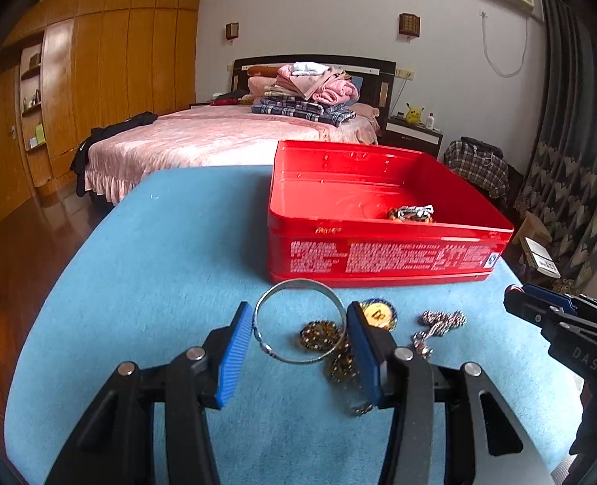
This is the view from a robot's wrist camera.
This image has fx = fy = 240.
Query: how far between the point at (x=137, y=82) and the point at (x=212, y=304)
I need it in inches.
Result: 136.4 inches
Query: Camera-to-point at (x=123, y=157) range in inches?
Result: 32.2 inches
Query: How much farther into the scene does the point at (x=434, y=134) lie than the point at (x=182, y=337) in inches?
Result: 56.6 inches
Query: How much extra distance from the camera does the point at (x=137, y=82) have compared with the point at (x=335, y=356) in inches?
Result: 76.1 inches
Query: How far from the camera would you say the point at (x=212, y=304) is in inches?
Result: 7.1 inches
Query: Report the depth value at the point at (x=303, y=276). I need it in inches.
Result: 7.5 inches
